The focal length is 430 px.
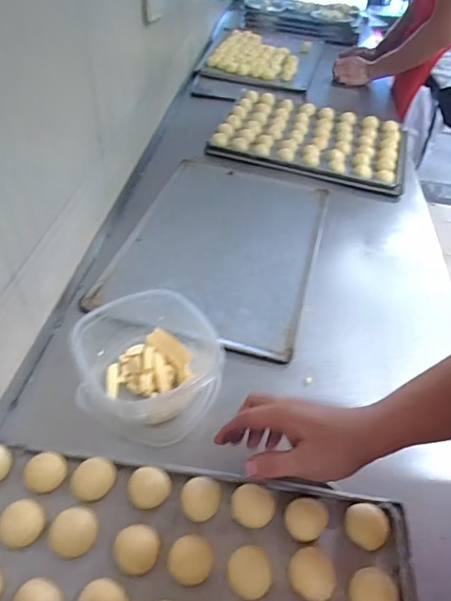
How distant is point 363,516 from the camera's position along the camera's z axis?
0.416 metres

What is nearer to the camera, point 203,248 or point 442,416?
point 442,416

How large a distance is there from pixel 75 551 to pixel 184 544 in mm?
99

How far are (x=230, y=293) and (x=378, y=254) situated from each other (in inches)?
11.96

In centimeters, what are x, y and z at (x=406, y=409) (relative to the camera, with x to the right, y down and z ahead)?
(15.4, 9.3, 36.3)

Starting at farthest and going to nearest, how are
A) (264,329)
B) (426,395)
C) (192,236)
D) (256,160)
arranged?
(256,160) > (192,236) > (264,329) > (426,395)

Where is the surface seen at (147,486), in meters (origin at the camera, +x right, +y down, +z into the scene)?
(-0.077, 0.184, 0.422)

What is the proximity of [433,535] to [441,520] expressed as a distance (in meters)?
0.022

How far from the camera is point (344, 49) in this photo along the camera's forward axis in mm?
1799

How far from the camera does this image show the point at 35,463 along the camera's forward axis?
0.430 m

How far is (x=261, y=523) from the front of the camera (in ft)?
1.343

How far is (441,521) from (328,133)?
926 mm

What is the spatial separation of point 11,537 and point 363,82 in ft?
5.052

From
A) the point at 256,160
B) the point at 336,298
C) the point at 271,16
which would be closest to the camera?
the point at 336,298

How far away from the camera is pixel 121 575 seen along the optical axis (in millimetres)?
382

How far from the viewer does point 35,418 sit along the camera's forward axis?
1.731 ft

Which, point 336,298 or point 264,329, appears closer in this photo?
point 264,329

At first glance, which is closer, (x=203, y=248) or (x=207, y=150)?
(x=203, y=248)

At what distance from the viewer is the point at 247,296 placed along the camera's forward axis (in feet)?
2.245

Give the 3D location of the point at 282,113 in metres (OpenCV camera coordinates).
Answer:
(0.150, -0.496, 1.137)

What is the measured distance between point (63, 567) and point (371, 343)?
0.486m

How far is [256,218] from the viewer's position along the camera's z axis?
32.40 inches

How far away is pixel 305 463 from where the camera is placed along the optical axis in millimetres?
373
